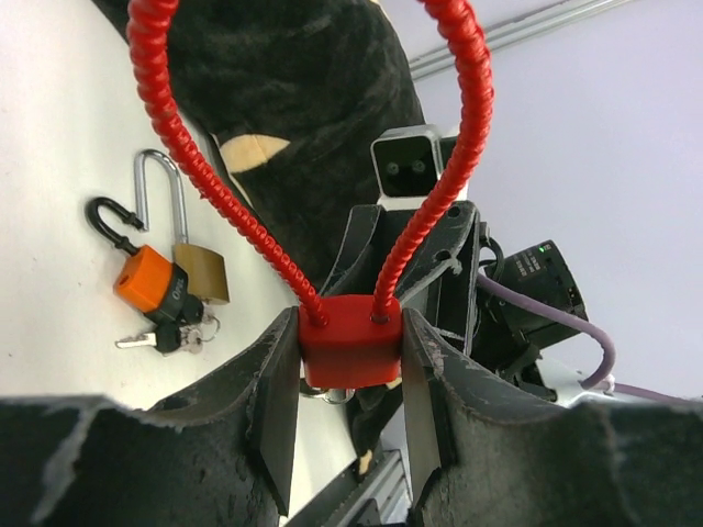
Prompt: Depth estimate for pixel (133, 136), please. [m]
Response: Its depth is about 0.342m.

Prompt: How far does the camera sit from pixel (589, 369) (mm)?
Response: Around 688mm.

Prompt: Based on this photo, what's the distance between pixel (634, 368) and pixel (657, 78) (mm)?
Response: Around 508mm.

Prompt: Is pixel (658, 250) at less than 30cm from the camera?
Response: Nope.

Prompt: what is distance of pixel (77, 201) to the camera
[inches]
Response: Somewhere near 10.8in.

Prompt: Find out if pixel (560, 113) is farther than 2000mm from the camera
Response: Nope.

